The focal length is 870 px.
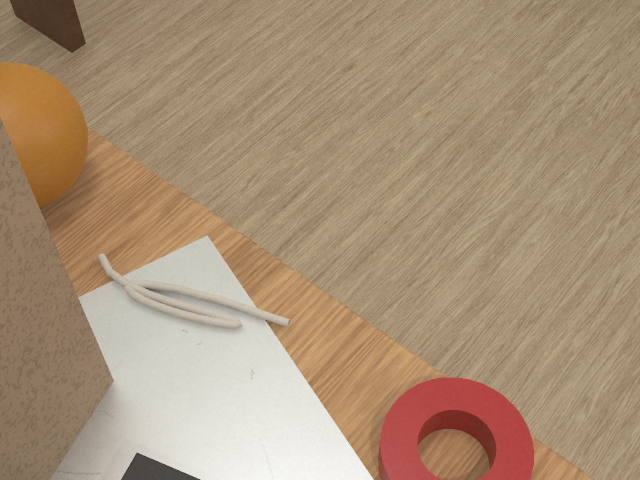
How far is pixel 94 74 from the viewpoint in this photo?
5.852 feet

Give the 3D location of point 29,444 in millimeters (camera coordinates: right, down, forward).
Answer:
(-113, 80, 341)

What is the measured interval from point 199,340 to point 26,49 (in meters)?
1.595

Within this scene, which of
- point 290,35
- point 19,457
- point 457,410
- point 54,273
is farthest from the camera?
point 290,35

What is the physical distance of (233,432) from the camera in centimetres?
37.9

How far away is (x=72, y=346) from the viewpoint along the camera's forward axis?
1.140 feet

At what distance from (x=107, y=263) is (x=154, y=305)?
3.6cm

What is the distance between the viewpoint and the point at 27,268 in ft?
0.981

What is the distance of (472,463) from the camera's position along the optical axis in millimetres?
370

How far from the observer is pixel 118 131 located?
5.536 ft

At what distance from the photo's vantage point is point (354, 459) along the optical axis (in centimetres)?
37.1

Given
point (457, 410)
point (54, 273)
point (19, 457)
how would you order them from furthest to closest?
point (457, 410)
point (19, 457)
point (54, 273)

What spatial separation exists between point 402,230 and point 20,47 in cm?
91.7

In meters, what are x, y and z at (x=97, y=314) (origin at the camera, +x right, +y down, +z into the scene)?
(-0.106, 0.035, 0.416)

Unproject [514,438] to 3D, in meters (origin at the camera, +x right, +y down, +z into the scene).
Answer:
(0.079, 0.081, 0.357)

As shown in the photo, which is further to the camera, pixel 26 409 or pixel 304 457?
pixel 304 457

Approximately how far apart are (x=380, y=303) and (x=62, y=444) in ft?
3.609

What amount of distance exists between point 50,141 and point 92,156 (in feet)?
0.211

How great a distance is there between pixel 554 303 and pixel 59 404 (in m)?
1.197

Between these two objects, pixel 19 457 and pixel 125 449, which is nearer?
pixel 19 457

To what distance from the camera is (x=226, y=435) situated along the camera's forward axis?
0.378 meters

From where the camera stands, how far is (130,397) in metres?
0.389

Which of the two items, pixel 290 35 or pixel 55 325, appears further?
pixel 290 35
